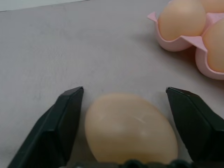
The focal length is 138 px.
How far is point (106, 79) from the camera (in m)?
0.110
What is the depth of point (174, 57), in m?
0.133
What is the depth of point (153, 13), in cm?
13.1
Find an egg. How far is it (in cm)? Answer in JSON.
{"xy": [130, 129], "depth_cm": 6.7}
